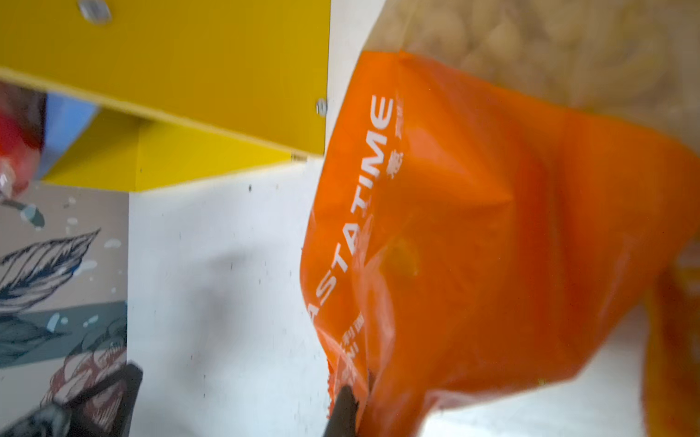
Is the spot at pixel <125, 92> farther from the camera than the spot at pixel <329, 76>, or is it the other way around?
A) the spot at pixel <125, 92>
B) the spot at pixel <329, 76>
B) the spot at pixel <329, 76>

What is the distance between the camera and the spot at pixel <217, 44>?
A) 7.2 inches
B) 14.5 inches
A) 7.2 inches

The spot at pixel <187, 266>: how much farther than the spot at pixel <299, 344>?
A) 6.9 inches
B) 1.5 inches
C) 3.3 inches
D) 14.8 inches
A) 6.9 inches

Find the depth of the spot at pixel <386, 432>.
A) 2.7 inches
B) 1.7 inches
A) 2.7 inches

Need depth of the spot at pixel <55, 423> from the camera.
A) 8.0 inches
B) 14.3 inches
A) 8.0 inches

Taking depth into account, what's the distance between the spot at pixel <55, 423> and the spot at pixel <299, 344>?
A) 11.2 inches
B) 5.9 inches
B) 5.9 inches

